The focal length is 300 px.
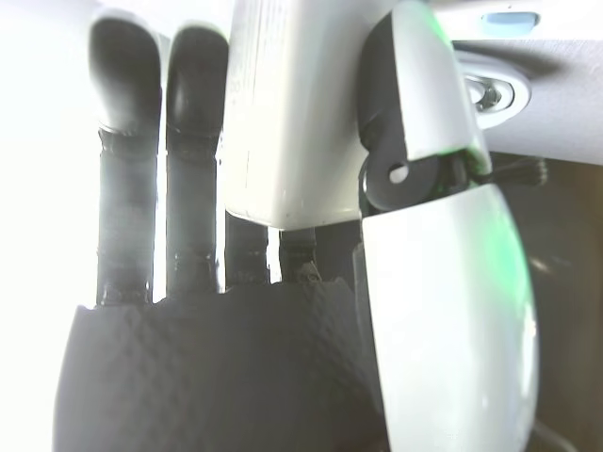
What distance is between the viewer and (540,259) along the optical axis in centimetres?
57.3

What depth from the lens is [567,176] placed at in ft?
1.843

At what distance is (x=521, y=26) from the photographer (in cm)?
10.1

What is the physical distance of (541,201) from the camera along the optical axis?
568 millimetres

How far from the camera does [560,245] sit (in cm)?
57.1

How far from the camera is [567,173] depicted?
1.841 feet

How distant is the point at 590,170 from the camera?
1.837 feet

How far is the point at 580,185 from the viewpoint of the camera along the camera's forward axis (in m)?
0.563

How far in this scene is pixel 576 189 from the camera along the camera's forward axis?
1.849ft
